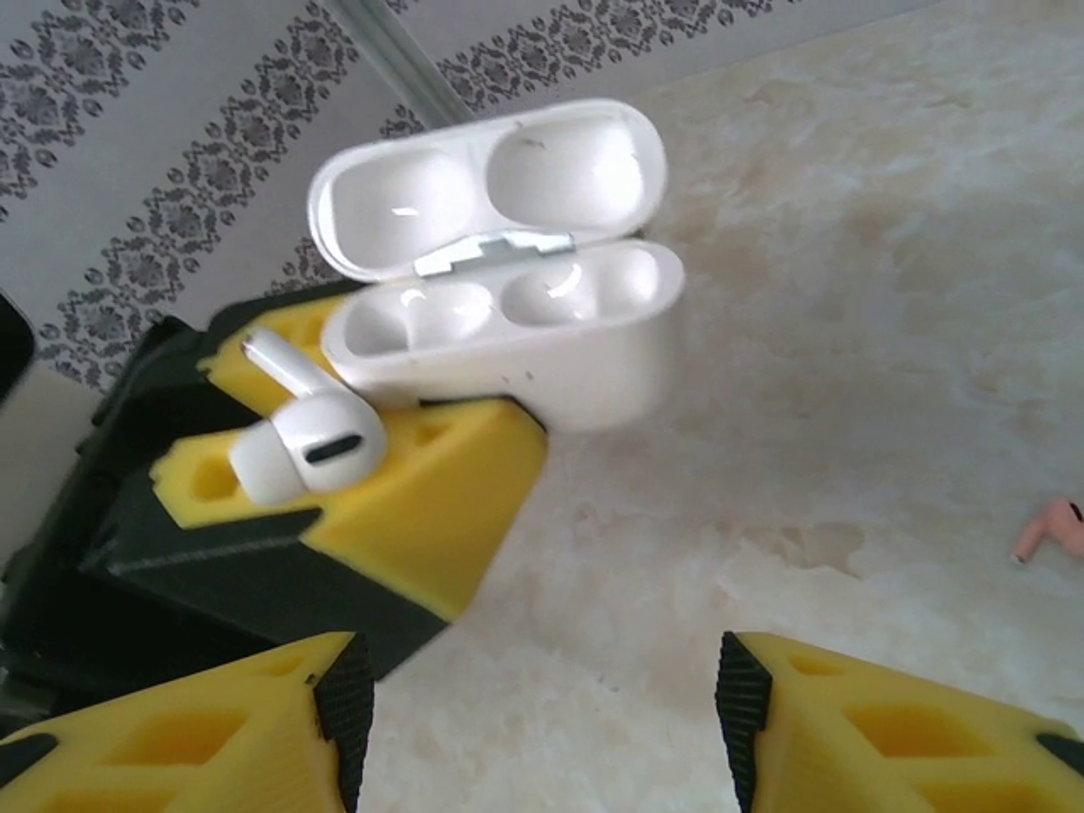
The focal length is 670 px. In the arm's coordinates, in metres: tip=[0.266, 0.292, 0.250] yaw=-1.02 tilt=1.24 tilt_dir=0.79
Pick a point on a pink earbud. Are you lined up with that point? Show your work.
Pink earbud: at (1054, 530)
Going straight down, the gripper lands: below the image
Gap right in the image ~ 0.088 m
Gap up in the image ~ 0.102 m
Image right, in the arm's axes = (cos(yaw), sin(yaw)) = (cos(-1.02), sin(-1.02)) = (0.523, -0.852)
Image up, in the arm's axes = (-sin(yaw), cos(yaw)) = (0.852, 0.523)
Move = gap right * image right + gap up * image up = 0.088 * (0.523, -0.852) + 0.102 * (0.852, 0.523) = (0.133, -0.022) m
Target = tip + move = (0.266, 0.292) + (0.133, -0.022) = (0.399, 0.270) m
Length of the move = sqrt(0.133**2 + (-0.022)**2) = 0.135 m
Lined up (within 0.02 m)? 0.135 >= 0.02, so no
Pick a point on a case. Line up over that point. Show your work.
Case: at (510, 339)
Going straight down, the gripper lands: below the image
Gap right in the image ~ 0.009 m
Gap up in the image ~ 0.041 m
Image right, in the arm's axes = (cos(yaw), sin(yaw)) = (cos(-1.02), sin(-1.02)) = (0.523, -0.852)
Image up, in the arm's axes = (-sin(yaw), cos(yaw)) = (0.852, 0.523)
Move = gap right * image right + gap up * image up = 0.009 * (0.523, -0.852) + 0.041 * (0.852, 0.523) = (0.040, 0.014) m
Target = tip + move = (0.266, 0.292) + (0.040, 0.014) = (0.306, 0.306) m
Length of the move = sqrt(0.040**2 + 0.014**2) = 0.042 m
Lined up to begin with (within 0.02 m)? 0.042 >= 0.02, so no
